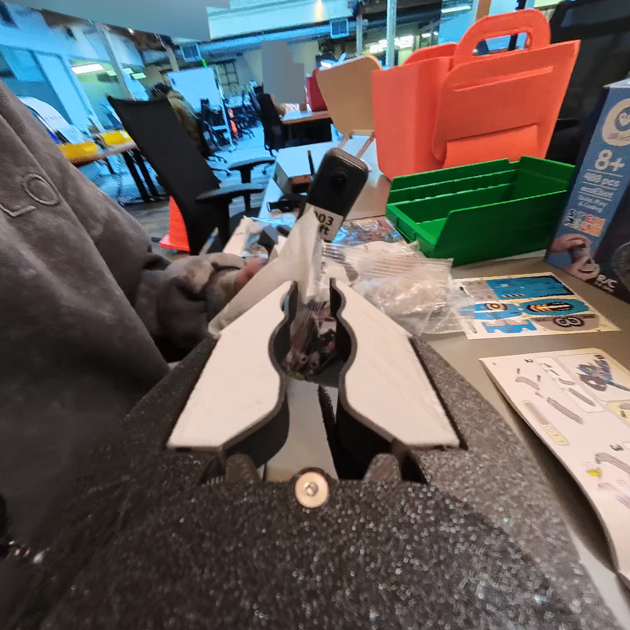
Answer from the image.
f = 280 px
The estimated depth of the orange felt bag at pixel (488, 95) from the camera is 51.0 cm.
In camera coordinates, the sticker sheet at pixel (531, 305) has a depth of 37.5 cm.
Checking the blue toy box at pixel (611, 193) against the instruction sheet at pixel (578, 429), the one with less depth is the instruction sheet.
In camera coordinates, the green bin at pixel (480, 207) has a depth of 39.2 cm.
